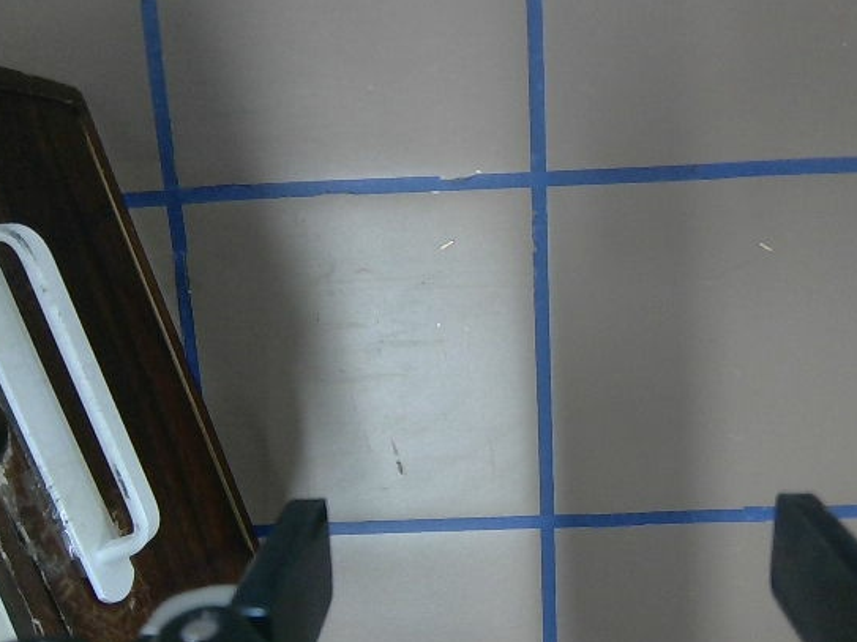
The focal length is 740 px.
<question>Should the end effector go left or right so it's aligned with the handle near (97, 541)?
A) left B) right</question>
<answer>A</answer>
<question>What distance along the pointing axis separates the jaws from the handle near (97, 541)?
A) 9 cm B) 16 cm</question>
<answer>B</answer>
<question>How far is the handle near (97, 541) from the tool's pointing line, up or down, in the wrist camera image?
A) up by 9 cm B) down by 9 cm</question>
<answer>B</answer>
